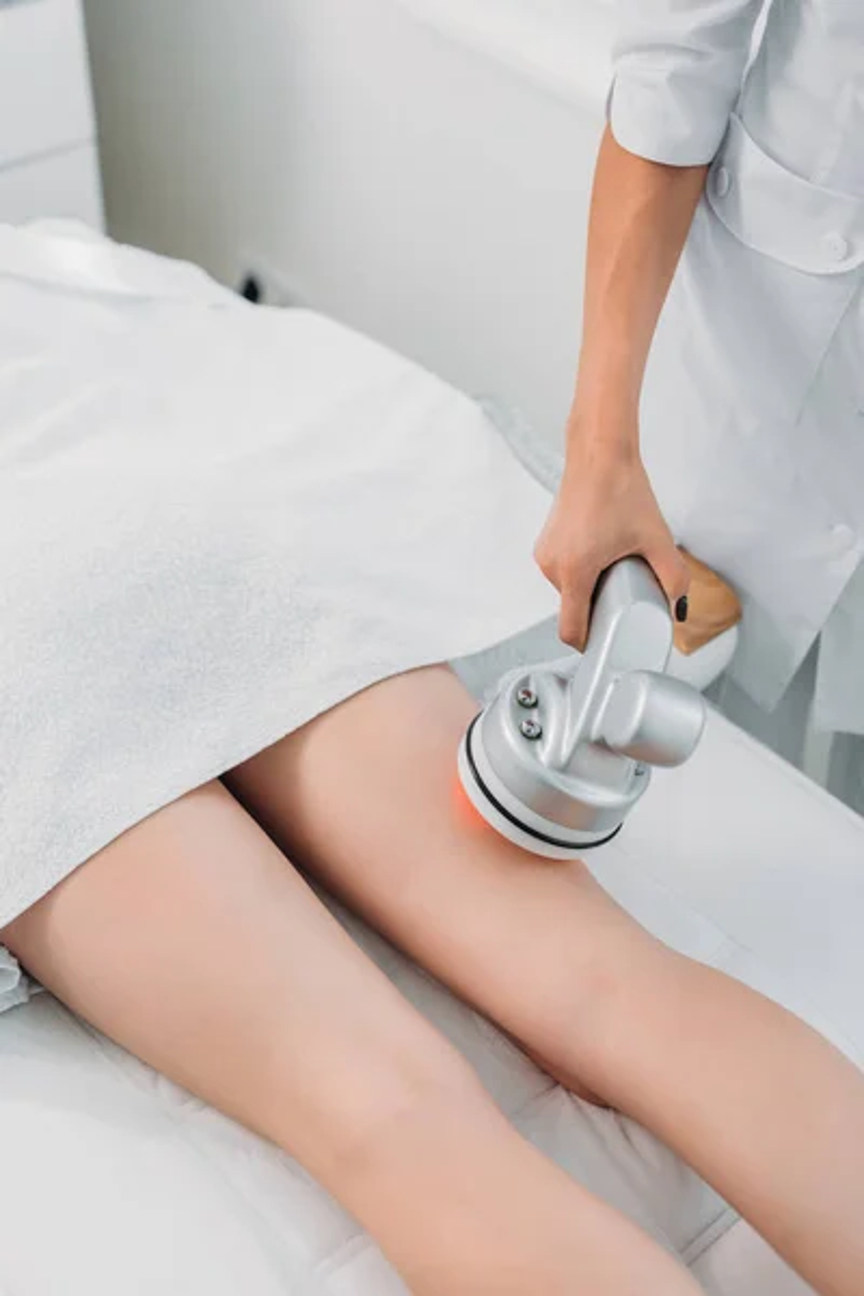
How far does the camera sit from the electrical massage device? Answer: Approx. 4.1 ft.
Measure the width of the electrical massage device from the image. Answer: Approx. 0.4 ft.
